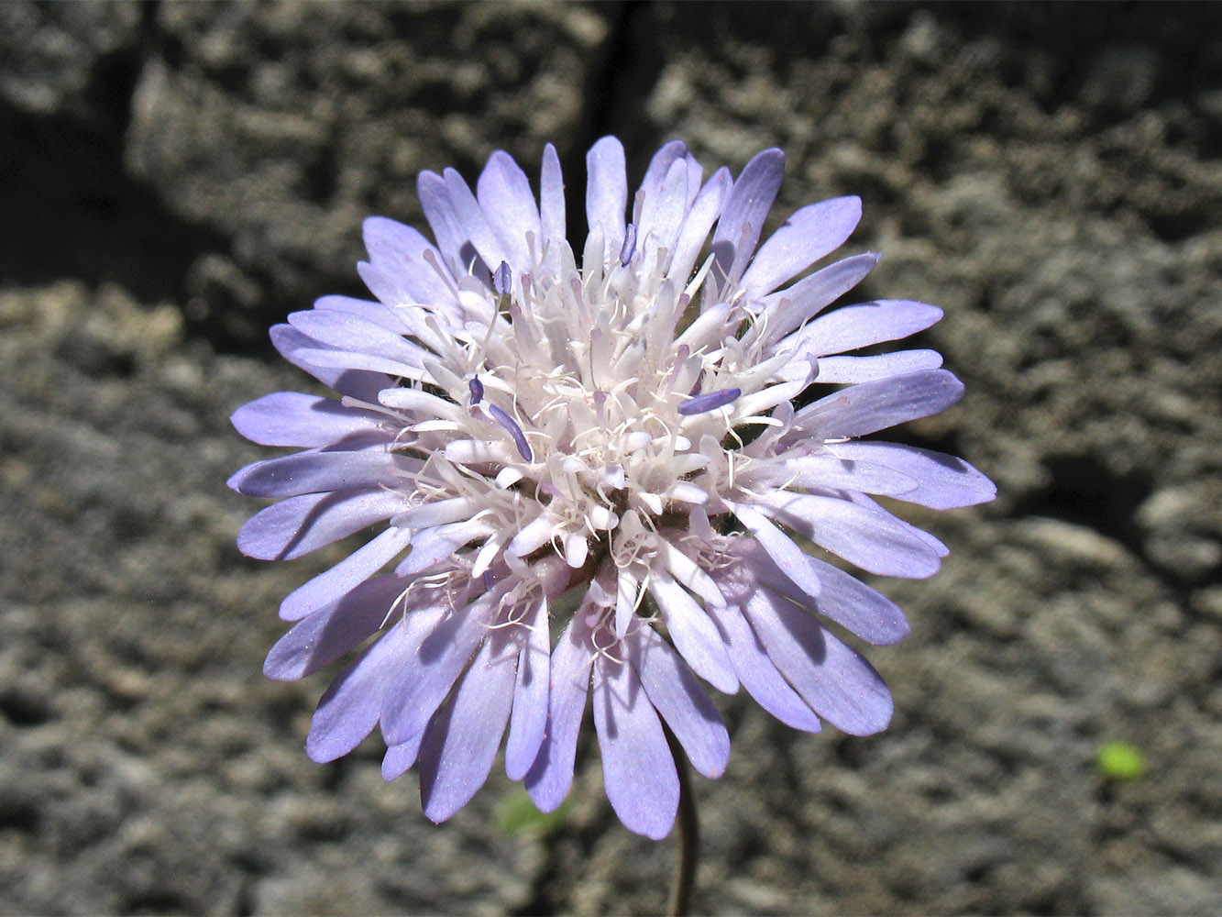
[request] More than 5 cm wide: is that true of the flower seen at x=597, y=480?
[reply] Nope
